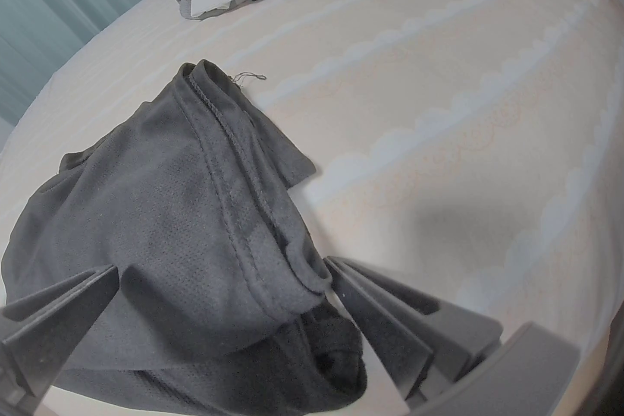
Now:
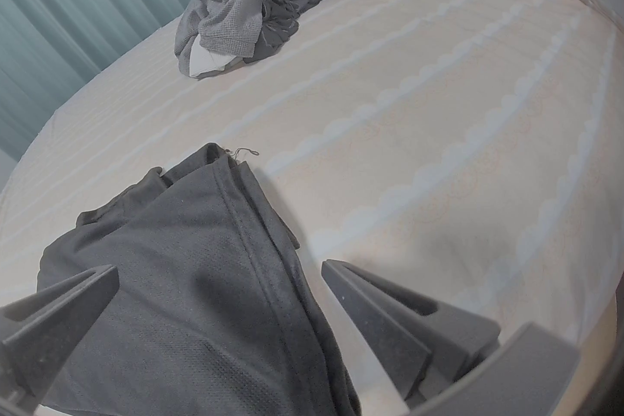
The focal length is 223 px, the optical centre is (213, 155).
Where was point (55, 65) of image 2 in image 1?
[54, 28]
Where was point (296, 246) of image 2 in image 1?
[314, 174]
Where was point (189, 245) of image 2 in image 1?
[177, 170]
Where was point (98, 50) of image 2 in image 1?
[99, 13]
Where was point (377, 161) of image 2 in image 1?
[407, 82]
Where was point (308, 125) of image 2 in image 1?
[324, 48]
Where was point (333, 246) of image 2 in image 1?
[362, 174]
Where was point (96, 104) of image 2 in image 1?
[94, 60]
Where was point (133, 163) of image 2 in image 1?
[125, 104]
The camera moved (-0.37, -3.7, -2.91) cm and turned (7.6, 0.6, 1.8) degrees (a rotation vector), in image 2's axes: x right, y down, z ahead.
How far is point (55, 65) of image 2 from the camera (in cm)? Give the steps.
Same point in image 1: (54, 28)
Lens distortion: too large to triangulate
Depth ≈ 143.9 cm
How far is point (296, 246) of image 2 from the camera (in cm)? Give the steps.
Same point in image 1: (314, 174)
Lens distortion: too large to triangulate
Depth ≈ 13.4 cm
